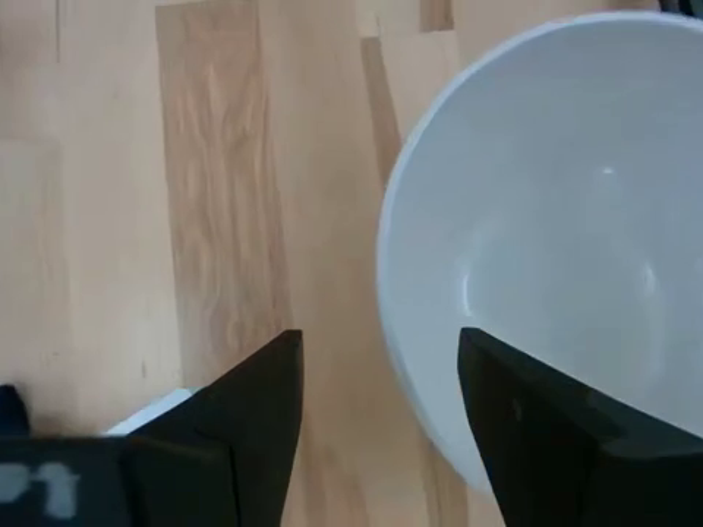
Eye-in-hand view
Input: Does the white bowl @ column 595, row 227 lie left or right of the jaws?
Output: right
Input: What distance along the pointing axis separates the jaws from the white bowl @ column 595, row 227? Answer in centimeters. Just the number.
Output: 9.7
